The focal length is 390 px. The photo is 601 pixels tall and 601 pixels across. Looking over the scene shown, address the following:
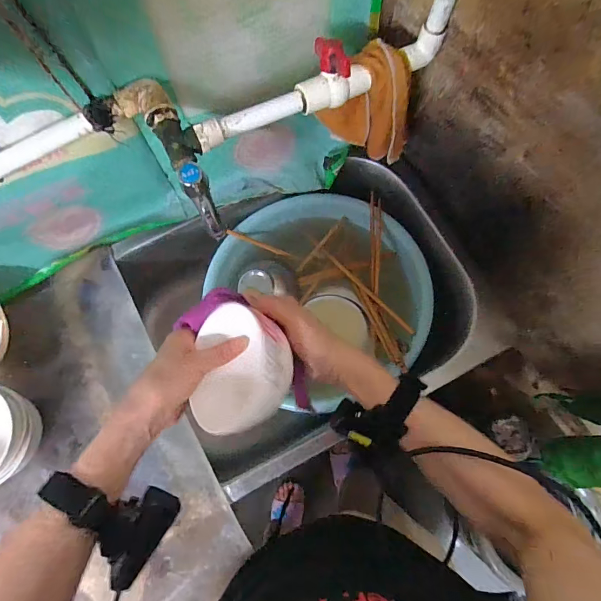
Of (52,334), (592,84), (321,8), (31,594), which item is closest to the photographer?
(31,594)

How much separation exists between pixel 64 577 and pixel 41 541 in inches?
1.32

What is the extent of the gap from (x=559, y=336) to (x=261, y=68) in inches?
22.04

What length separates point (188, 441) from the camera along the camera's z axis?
1.621ft

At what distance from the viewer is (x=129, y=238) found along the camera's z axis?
22.82 inches

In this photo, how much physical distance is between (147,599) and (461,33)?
0.720 m

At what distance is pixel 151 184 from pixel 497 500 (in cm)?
52.2

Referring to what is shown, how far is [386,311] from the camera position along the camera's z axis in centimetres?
58.1

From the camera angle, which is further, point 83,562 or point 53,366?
point 53,366

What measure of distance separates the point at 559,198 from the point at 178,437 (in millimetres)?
535

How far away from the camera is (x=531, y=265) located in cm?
54.2

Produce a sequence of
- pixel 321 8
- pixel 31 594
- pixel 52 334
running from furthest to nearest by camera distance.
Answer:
1. pixel 52 334
2. pixel 321 8
3. pixel 31 594

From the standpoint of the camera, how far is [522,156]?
455 millimetres

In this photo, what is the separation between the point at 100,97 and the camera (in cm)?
37.9

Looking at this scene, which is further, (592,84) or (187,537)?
(187,537)

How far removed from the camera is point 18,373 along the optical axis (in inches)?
20.09

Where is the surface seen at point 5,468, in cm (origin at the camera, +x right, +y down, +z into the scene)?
(-31.7, 18.0, 42.0)

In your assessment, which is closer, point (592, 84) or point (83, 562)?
point (83, 562)

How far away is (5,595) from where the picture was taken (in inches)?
10.72

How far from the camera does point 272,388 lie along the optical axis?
1.047 feet

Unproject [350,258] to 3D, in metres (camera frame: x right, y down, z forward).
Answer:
(0.085, -0.072, 0.668)

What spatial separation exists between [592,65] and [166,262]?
622 mm

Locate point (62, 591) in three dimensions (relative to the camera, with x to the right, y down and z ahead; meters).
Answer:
(-0.180, 0.219, 0.295)
